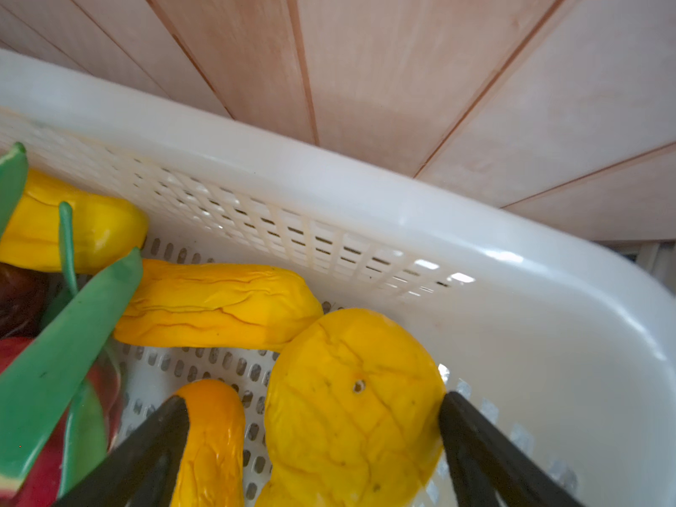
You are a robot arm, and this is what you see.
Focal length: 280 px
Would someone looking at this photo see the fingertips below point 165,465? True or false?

false

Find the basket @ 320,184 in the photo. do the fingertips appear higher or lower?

lower

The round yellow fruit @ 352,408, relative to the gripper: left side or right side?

right

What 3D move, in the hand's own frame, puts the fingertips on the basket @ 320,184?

right 0.4 cm, up 6.7 cm, forward 1.5 cm

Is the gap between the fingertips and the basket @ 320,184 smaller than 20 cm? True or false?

true

